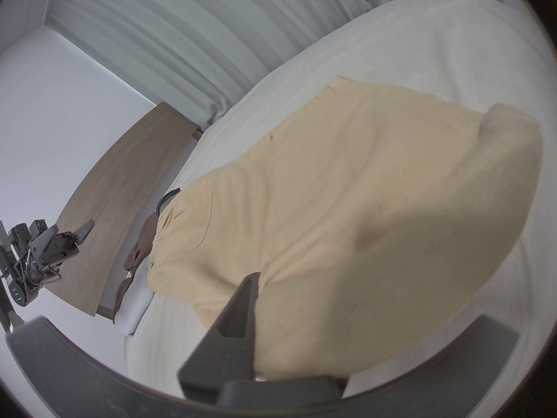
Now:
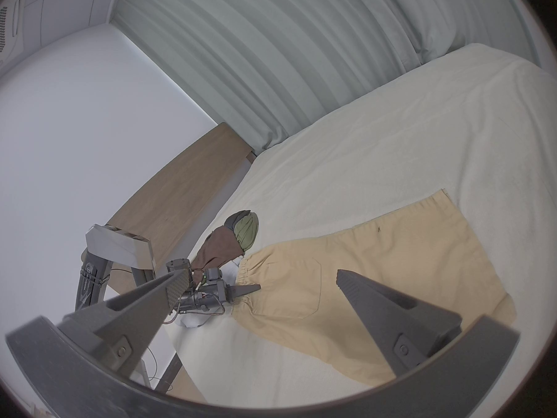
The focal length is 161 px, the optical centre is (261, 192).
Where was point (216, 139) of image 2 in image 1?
[154, 121]
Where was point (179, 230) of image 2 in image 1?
[123, 228]
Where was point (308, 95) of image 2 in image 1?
[247, 55]
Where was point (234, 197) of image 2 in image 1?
[176, 180]
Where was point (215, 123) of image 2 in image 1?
[153, 105]
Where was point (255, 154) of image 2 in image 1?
[201, 131]
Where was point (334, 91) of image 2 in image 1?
[275, 46]
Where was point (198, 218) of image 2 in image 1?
[142, 211]
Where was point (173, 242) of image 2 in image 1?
[119, 242]
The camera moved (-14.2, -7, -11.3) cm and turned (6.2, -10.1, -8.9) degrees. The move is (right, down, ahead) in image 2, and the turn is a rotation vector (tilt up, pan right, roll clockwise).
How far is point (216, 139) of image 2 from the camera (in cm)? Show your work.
Same point in image 1: (154, 121)
Lens distortion: too large to triangulate
Depth by eye ≈ 131.3 cm
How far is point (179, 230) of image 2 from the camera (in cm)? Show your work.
Same point in image 1: (123, 228)
Lens distortion: too large to triangulate
Depth by eye ≈ 92.3 cm
